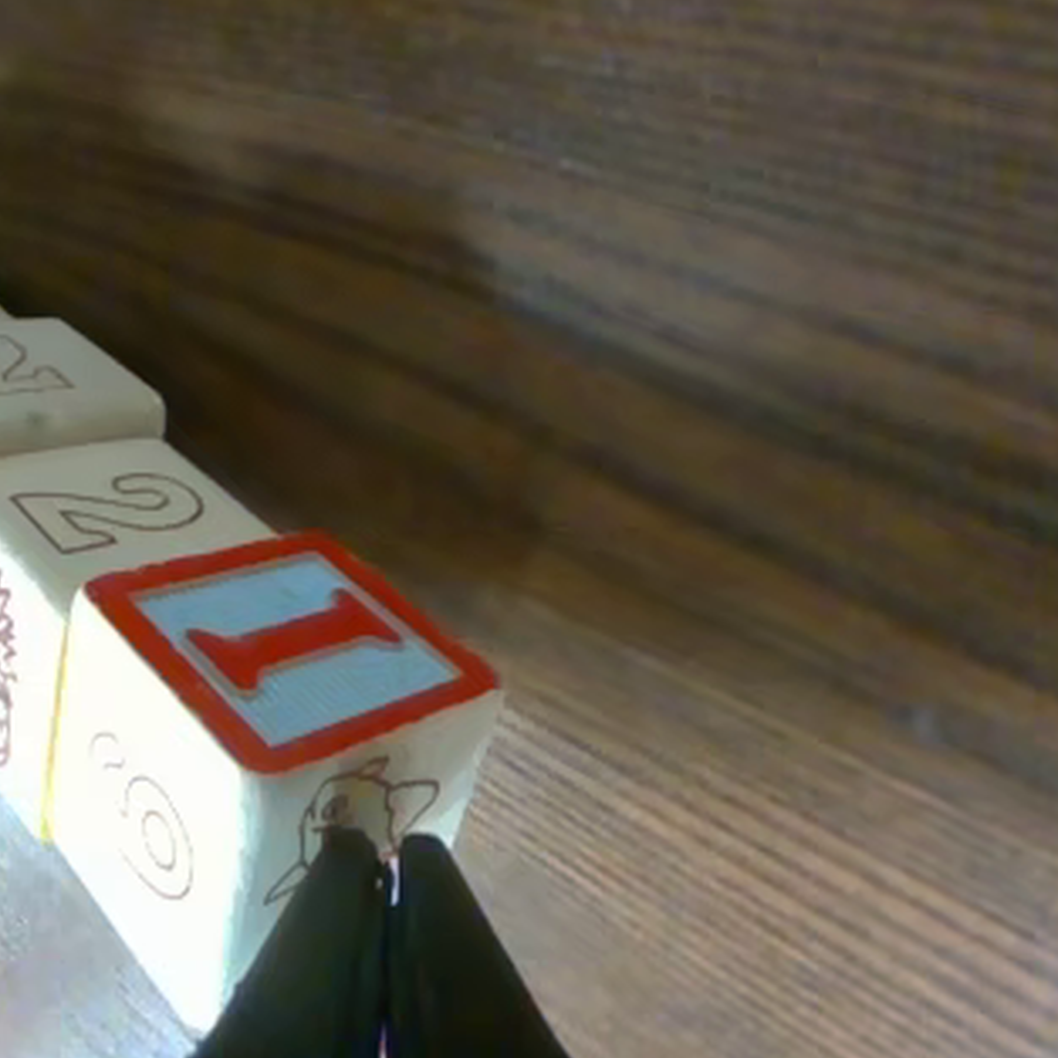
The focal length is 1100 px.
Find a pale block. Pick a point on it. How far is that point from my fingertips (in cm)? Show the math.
Where the fingertips would meet: at (373, 886), depth: about 9.5 cm
Pale block: at (275, 711), depth: about 9.2 cm
Forward = object depth - fingertip depth = 9.2 - 9.5 = -0.3 cm
Right of the fingertips: about -0.8 cm
Down from the fingertips: about -1.6 cm
Distance = sqrt(forward^2 + right^2 + down^2) = sqrt((-0.3)^2 + (-0.8)^2 + (-1.6)^2) = 1.8 cm
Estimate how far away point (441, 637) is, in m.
0.105
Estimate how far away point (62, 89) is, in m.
0.160
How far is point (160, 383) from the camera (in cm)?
15.7
